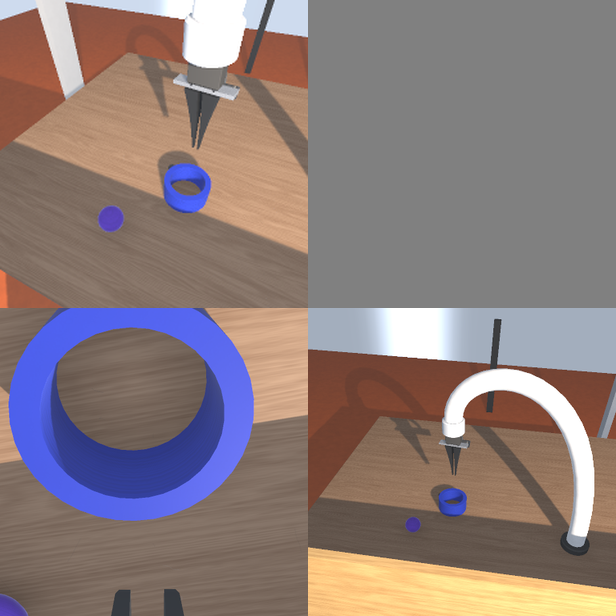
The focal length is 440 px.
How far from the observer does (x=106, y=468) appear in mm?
220

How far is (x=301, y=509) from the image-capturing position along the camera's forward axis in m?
0.27

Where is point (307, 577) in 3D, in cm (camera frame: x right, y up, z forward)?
(10.1, -7.6, 29.4)

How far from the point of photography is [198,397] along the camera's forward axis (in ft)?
0.76

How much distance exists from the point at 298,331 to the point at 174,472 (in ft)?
0.30

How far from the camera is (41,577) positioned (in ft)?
0.93

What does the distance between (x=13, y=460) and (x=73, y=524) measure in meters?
0.05

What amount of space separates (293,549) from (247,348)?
5.31 inches

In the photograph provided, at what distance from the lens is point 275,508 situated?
266 mm

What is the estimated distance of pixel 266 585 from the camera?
296 millimetres

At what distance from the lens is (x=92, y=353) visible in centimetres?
21.6

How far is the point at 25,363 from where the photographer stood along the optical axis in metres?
0.17

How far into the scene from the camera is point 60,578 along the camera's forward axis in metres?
0.28

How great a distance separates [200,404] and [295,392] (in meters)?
0.05

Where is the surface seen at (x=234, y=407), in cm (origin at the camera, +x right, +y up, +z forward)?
(3.3, 2.2, 18.2)

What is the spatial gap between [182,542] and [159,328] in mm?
149

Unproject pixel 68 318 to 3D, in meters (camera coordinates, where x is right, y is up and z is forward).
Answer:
(-0.031, 0.053, 0.162)
